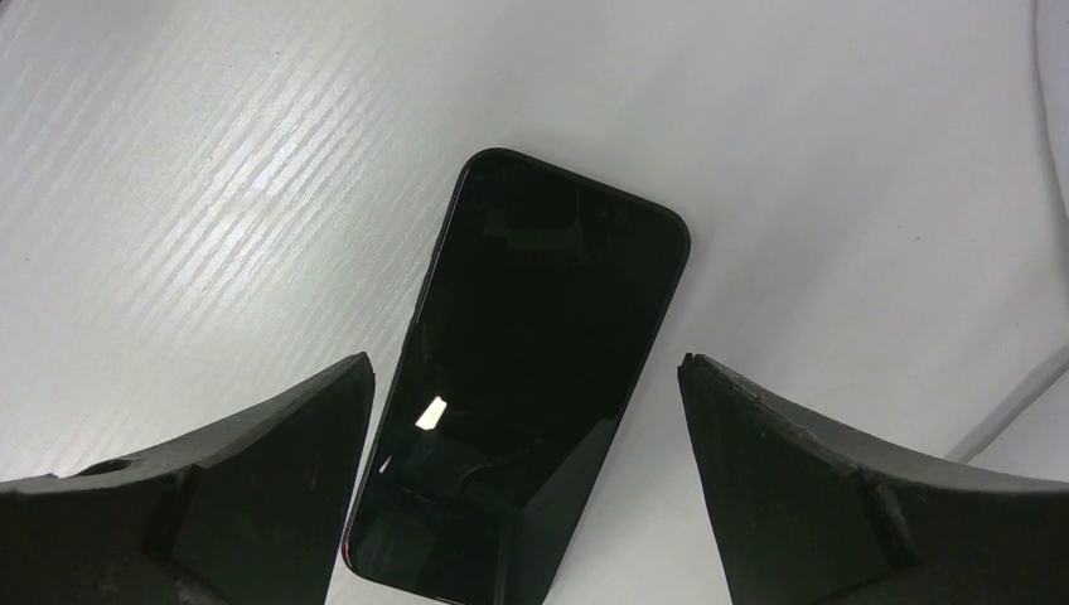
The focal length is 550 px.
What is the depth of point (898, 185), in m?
0.168
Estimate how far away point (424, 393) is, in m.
0.169
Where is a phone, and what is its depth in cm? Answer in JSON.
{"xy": [562, 252], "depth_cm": 16.2}
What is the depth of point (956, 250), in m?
0.173
